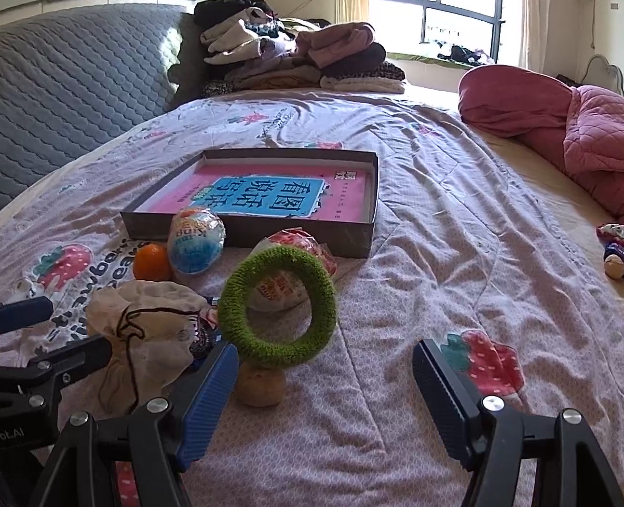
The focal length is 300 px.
**Question:** Depth reading at the surface at x=266, y=138? Measure in centimeters. A rough figure will do.
**Answer:** 58 cm

**Question:** Along the viewing direction, how far away is the surface at x=249, y=305? Measure in centimeters. A rough figure will do.
**Answer:** 21 cm

**Question:** How far is the surface at x=208, y=51 from where the picture was taken? Measure in centimeters. A rough figure will do.
**Answer:** 116 cm

**Question:** What's the distance between the surface at x=438, y=405 and the surface at x=208, y=51? Measure in centimeters. A rough figure will do.
**Answer:** 161 cm

**Question:** Estimate depth: the surface at x=146, y=431. Measure in centimeters. A rough figure will do.
**Answer:** 6 cm

**Question:** i need the depth for the surface at x=180, y=75
Measure in centimeters. A rough figure will do.
**Answer:** 111 cm

**Question:** please estimate depth for the surface at x=438, y=405
Measure in centimeters. A rough figure will do.
**Answer:** 8 cm

**Question:** What depth does the camera see the surface at x=431, y=117 at? Measure in centimeters. A rough figure will do.
**Answer:** 72 cm

